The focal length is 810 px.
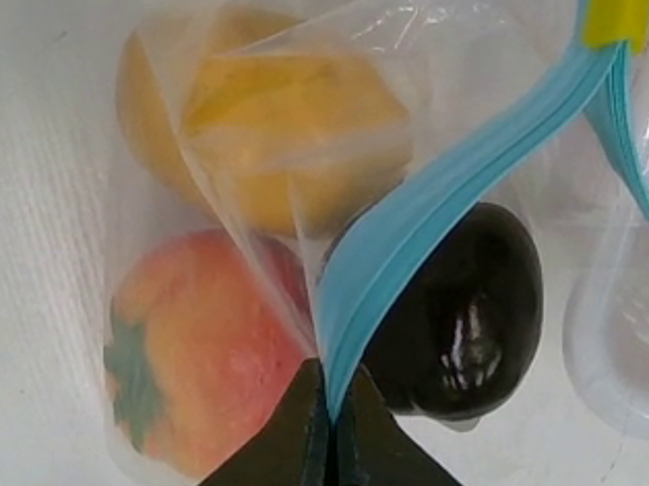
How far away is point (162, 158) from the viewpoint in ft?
0.82

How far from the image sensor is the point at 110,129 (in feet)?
0.98

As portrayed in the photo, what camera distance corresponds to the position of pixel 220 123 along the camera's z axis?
0.766 feet

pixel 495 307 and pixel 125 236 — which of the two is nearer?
pixel 495 307

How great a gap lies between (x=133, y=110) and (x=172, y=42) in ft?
0.08

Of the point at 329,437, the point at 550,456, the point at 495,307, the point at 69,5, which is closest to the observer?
the point at 329,437

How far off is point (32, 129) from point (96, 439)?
4.98 inches

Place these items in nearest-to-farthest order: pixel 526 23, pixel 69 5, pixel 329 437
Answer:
pixel 329 437 → pixel 69 5 → pixel 526 23

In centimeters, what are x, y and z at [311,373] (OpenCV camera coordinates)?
(-0.2, 2.2, 13.6)

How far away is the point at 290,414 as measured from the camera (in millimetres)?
114

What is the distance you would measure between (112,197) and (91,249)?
22 mm

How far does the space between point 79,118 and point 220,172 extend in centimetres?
8.8

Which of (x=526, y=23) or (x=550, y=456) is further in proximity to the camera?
(x=550, y=456)

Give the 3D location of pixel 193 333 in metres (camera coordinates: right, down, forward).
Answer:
(-0.040, 0.028, 0.248)

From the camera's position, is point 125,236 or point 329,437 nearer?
point 329,437

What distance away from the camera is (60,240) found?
1.009ft

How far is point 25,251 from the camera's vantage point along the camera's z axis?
306mm

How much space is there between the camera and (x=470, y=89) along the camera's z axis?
0.32m

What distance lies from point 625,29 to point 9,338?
25.5 cm

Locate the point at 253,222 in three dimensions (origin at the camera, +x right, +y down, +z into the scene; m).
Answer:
(-0.021, -0.006, 0.242)

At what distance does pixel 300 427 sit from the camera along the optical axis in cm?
10.8

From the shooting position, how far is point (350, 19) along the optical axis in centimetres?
30.1

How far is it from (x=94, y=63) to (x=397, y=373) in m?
0.16
